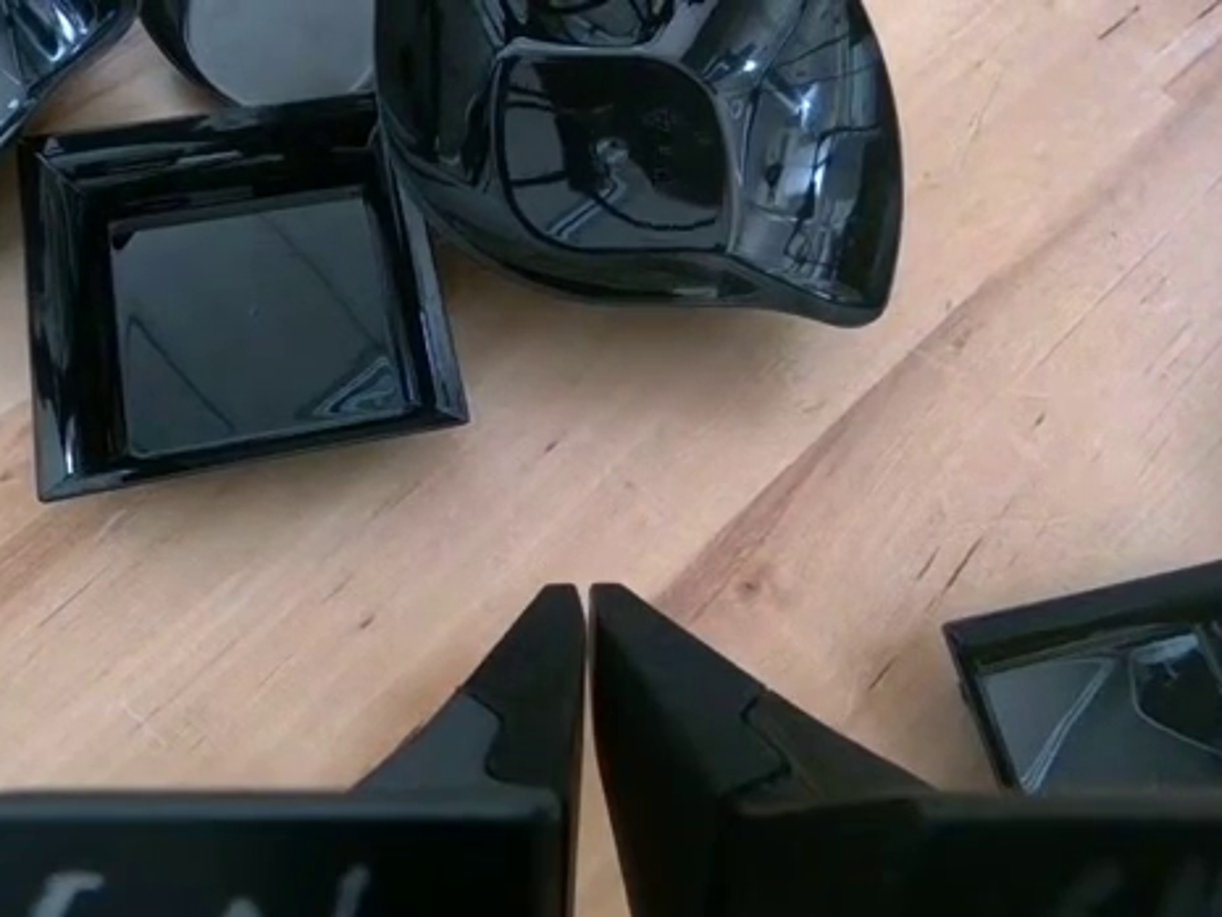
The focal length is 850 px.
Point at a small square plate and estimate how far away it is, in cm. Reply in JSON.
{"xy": [245, 337], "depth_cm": 14.3}
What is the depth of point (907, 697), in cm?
13.5
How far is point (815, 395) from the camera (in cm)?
15.0
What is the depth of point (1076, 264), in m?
0.161
